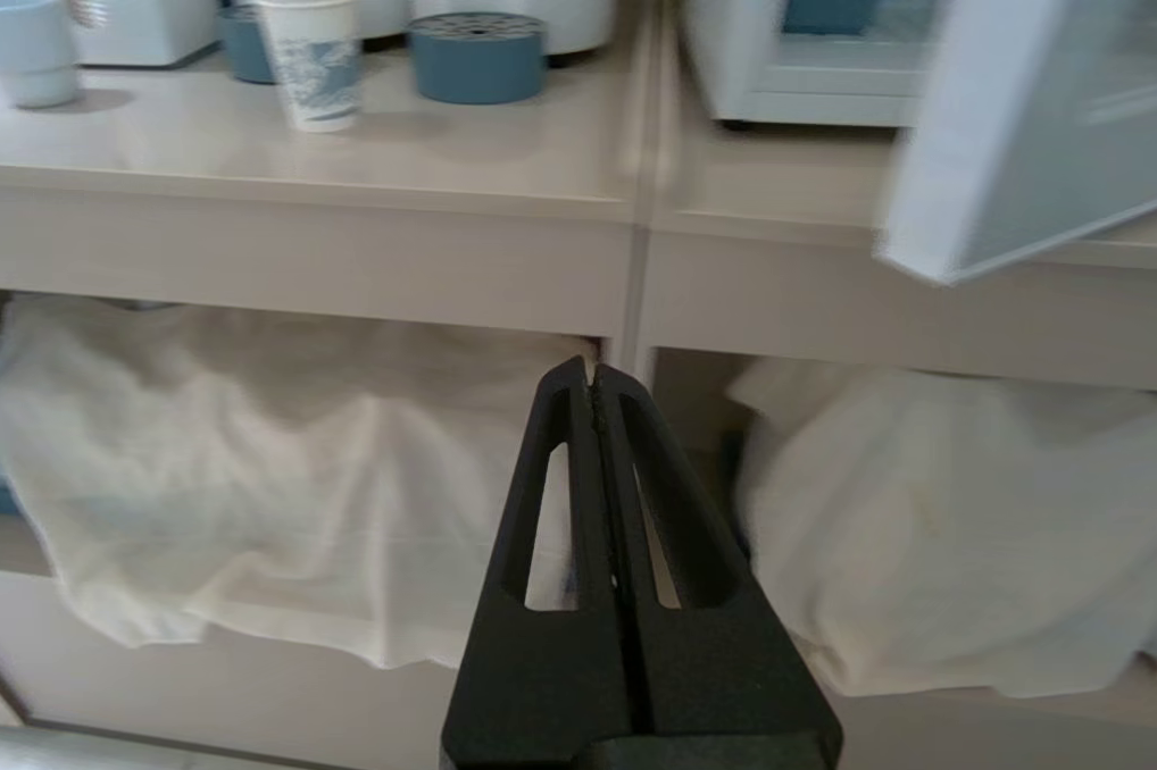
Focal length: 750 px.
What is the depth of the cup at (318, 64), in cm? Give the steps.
True size ≈ 6.2 cm
Edges: (273, 67), (359, 62)
Apparent size = sqrt((359 - 273)^2 + (67 - 62)^2) = 86 px
Depth = focal length * true size / apparent size = 750 * 6.2 / 86 = 54.1 cm
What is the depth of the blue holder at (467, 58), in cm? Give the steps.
True size ≈ 11.2 cm
Edges: (413, 58), (544, 58)
Apparent size = 544 - 413 = 131 px
Depth = focal length * true size / apparent size = 750 * 11.2 / 131 = 64.1 cm
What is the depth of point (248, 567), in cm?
83.9
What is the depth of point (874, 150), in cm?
54.7
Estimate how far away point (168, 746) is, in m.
1.096
